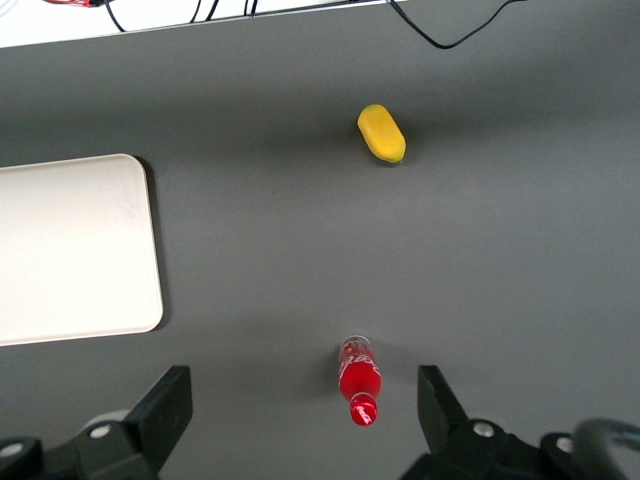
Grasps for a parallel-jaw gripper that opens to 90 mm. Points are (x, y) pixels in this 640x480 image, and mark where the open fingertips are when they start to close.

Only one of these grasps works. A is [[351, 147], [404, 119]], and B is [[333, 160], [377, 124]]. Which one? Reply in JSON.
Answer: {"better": "A", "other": "finger_hits_object"}

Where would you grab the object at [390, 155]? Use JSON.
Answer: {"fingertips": [[349, 130], [409, 141]]}

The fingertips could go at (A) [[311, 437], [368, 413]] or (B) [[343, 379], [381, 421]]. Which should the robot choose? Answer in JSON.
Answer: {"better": "B", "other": "finger_hits_object"}

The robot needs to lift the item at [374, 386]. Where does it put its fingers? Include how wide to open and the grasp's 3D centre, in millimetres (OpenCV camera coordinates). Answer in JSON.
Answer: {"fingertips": [[338, 397], [384, 390]], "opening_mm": 49, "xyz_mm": [40, 165, 414]}

